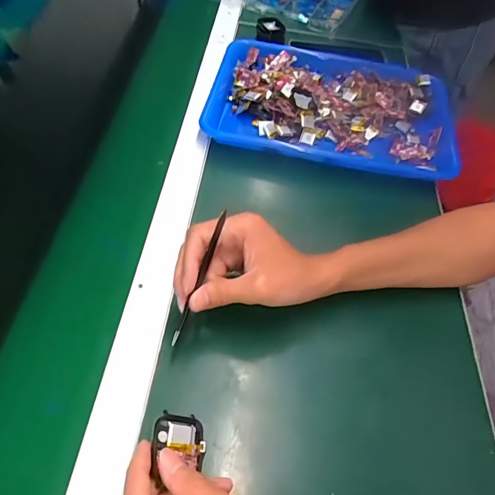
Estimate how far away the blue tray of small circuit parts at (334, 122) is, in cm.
57.0
